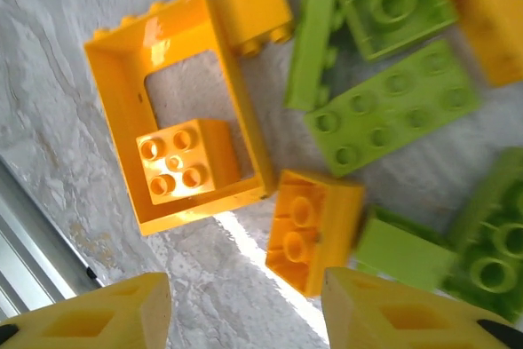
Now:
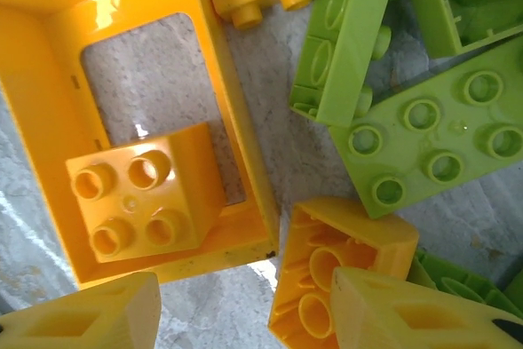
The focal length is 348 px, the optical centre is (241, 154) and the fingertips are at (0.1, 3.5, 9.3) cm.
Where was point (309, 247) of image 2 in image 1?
[293, 201]
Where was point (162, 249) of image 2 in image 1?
[192, 191]
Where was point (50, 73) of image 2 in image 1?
[124, 92]
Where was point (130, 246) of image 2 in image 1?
[173, 189]
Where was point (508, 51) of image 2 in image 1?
[414, 59]
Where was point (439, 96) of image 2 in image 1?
[374, 91]
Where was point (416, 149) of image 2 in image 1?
[362, 127]
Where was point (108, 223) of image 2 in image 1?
[160, 175]
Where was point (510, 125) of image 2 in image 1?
[422, 107]
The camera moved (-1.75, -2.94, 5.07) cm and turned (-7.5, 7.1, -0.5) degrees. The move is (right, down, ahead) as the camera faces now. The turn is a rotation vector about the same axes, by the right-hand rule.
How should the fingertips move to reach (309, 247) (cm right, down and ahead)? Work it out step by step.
Match in image 1: (293, 201)
Lens distortion: small
Corrected for the turn = (293, 201) rotated by (7.5, -7.1, 0.5) degrees = (249, 155)
Disparity in y = 155 - 247 = -92 px
Pixels from centre = 155 - 154 = 1 px
Depth = (focal length × move down - pixels from centre × move ahead) / disparity = (348 × (-2.94) - 1 × 5.07) / (-92) = (-1023.12 - 5.07) / (-92) = -1028.19 / (-92) = 11.2 cm
Right of the camera = (x - centre x) × depth / focal length = (309 - 241) × 11.2 / 348 = 2.2 cm
Down from the camera = (y - centre y) × depth / focal length = (247 - 154) × 11.2 / 348 = 3.0 cm
From the fingertips = (right, down, depth) - fingertips = (2.2, 3.0, 11.2) - (0.1, 3.5, 9.3) = (2.1, -0.5, 1.9) cm
Between the fingers? no
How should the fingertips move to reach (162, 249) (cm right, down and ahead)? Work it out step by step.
Match in image 1: (192, 191)
Lens distortion: small
Corrected for the turn = (192, 191) rotated by (7.5, -7.1, 0.5) degrees = (147, 145)
Disparity in y = 145 - 249 = -104 px
Pixels from centre = 145 - 154 = -9 px
Depth = (focal length × move down - pixels from centre × move ahead) / disparity = (348 × (-2.94) - (-9) × 5.07) / (-104) = (-1023.12 - (-45.63)) / (-104) = -977.49 / (-104) = 9.4 cm
Right of the camera = (x - centre x) × depth / focal length = (162 - 241) × 9.4 / 348 = -2.1 cm
Down from the camera = (y - centre y) × depth / focal length = (249 - 154) × 9.4 / 348 = 2.6 cm
From the fingertips = (right, down, depth) - fingertips = (-2.1, 2.6, 9.4) - (0.1, 3.5, 9.3) = (-2.2, -0.9, 0.1) cm
Between the fingers? maybe
